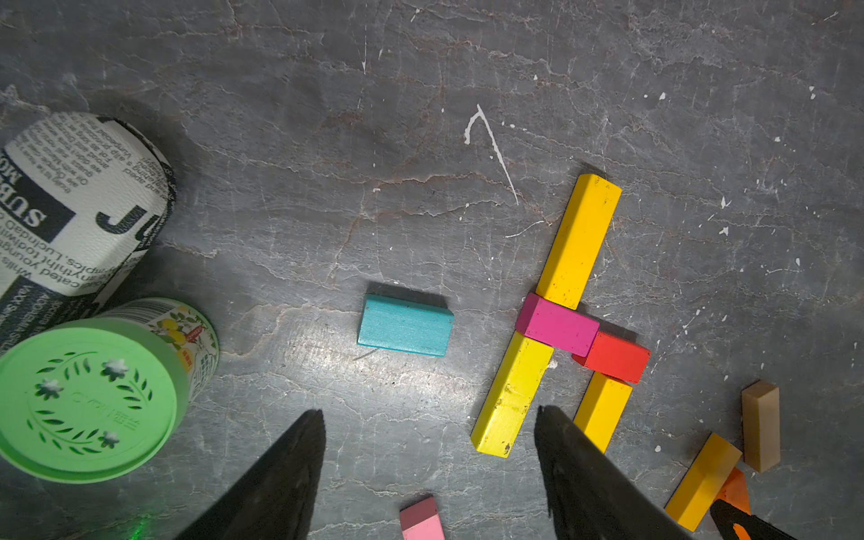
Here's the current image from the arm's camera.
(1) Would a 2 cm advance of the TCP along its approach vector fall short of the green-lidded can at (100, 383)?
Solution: Yes.
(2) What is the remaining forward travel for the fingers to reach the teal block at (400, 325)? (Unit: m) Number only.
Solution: 0.095
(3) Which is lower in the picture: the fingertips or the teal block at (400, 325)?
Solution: The fingertips.
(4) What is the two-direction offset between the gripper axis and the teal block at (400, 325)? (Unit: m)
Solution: left by 0.020; down by 0.036
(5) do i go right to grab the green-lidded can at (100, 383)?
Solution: No.
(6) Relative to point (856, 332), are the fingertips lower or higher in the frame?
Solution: Lower.
